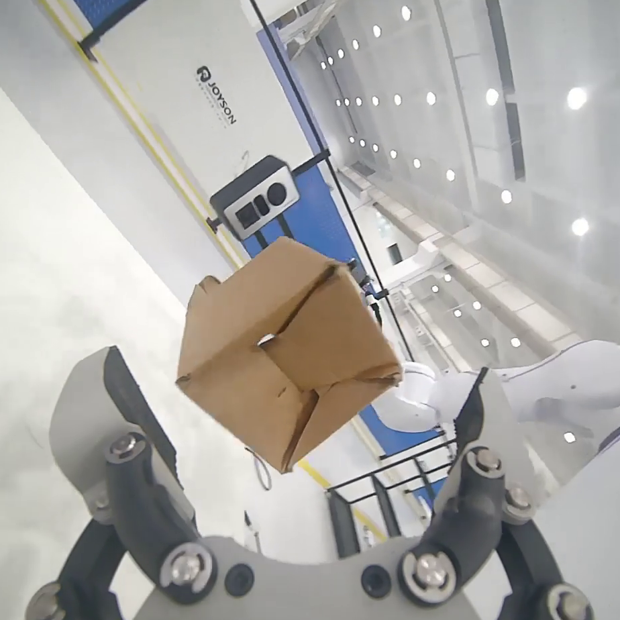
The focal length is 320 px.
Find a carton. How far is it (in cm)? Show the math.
Position in the image: (285, 354)
Edge pixels: (204, 409), (357, 286)
Size in the image = sqrt((357 - 204)^2 + (409 - 286)^2) = 196 px
True size: about 8.6 cm
Depth = focal length * true size / size in the image = 320 * 8.6 / 196 = 14.0 cm
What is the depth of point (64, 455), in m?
0.076
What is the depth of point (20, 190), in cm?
32.6
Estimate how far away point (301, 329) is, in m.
0.143
